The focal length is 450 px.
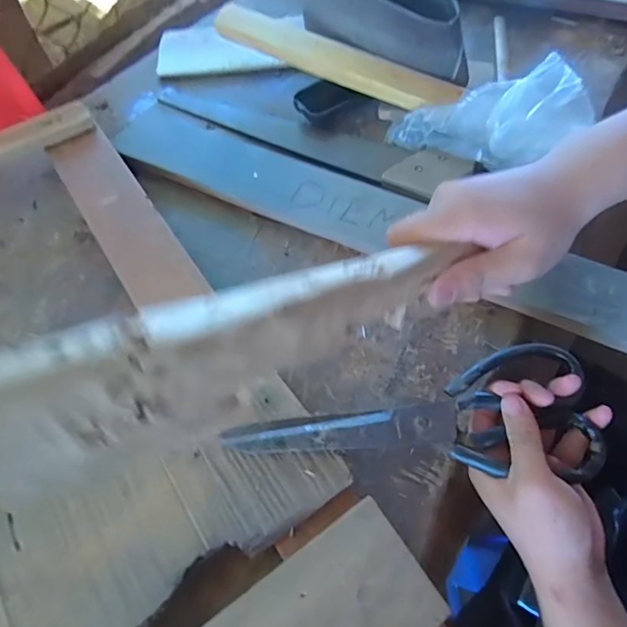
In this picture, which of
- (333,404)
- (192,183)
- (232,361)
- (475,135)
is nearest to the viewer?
(232,361)

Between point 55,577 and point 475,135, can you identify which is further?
point 475,135

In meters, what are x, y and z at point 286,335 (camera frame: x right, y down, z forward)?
(-0.011, 0.011, 0.219)

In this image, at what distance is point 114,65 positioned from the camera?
0.841 m

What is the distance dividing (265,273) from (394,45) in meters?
0.309

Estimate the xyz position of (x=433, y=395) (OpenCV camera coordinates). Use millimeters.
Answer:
(105, 72, 378)

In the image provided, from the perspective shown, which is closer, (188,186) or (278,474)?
(278,474)

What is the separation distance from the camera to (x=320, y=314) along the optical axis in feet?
0.741

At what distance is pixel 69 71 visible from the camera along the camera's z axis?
2.680 ft

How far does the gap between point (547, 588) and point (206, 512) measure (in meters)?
0.229

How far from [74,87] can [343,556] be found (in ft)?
2.830

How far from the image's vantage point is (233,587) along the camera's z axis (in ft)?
1.043

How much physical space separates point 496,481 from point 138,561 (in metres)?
0.244

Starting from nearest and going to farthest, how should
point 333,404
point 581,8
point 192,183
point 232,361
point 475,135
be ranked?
point 232,361
point 333,404
point 475,135
point 192,183
point 581,8

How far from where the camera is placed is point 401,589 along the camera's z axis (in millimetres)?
269

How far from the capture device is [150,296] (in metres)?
0.431

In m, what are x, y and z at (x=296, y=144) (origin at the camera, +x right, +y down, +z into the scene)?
(-0.015, -0.196, 0.549)

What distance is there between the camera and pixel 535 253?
25.6 cm

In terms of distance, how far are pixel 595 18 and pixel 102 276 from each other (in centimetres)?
73.5

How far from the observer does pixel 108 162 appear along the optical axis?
0.526m

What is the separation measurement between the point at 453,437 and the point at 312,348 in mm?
146

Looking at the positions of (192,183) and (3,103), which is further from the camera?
(3,103)

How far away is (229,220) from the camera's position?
50.7 cm
